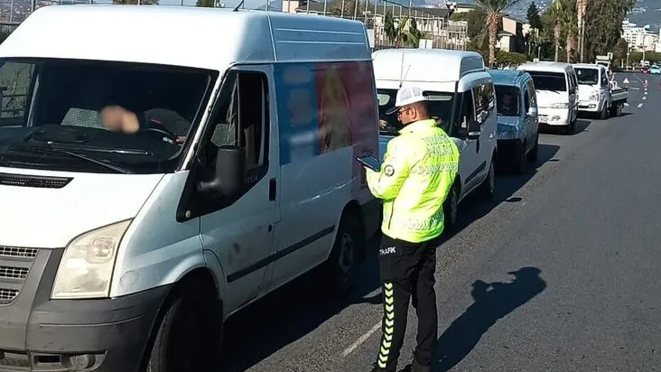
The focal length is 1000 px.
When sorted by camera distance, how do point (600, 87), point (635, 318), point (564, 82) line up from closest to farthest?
point (635, 318), point (564, 82), point (600, 87)

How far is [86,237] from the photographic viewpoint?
490 cm

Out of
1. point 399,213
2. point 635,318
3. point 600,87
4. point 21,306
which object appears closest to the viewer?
point 21,306

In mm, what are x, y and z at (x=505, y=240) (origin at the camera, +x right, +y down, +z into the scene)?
(1923, 601, 10995)

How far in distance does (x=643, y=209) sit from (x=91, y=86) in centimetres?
933

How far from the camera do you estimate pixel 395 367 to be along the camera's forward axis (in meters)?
5.96

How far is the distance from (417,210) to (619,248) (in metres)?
5.53

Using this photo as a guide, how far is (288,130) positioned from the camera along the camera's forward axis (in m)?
6.71

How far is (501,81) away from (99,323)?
568 inches

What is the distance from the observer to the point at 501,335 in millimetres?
7188

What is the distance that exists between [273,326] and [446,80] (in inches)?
252

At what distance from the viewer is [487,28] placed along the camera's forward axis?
65.7m

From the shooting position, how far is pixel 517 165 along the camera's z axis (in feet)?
56.6

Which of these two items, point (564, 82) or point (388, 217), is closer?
point (388, 217)

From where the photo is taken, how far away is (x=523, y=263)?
9776 mm

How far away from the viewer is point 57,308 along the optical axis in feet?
15.8

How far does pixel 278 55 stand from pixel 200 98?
1000 millimetres

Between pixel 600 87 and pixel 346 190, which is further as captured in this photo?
pixel 600 87

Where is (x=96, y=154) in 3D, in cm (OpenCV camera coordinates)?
(-131, -17, 561)

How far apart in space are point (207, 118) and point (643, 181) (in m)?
12.3

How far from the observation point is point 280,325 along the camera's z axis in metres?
7.26

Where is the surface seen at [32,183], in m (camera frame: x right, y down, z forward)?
(-1.54, -0.01, 5.19)
